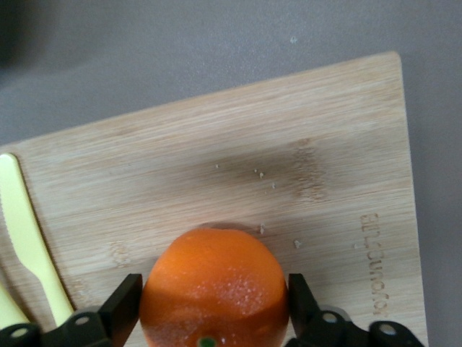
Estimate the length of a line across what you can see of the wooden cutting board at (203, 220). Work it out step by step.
Real size ≈ 22.3 cm
Opposite edges: (45, 236), (414, 199)
Size in pixels = √((414 - 45)² + (236 - 199)²) = 371 px
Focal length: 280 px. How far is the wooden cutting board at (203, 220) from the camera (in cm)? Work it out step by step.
Depth = focal length · real size / size in pixels = 280 · 22.3 / 371 = 16.8 cm
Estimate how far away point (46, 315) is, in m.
0.189
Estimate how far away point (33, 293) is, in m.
0.186
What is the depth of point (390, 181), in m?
0.154
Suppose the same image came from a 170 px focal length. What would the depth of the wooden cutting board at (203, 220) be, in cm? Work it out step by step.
Depth = focal length · real size / size in pixels = 170 · 22.3 / 371 = 10.2 cm
